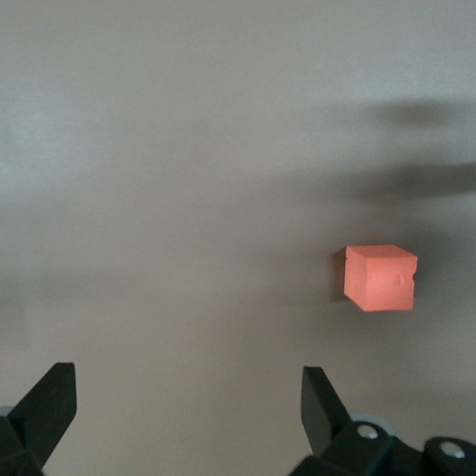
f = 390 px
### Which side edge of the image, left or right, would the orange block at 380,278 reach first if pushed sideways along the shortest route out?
right

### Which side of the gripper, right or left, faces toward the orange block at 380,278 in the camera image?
right

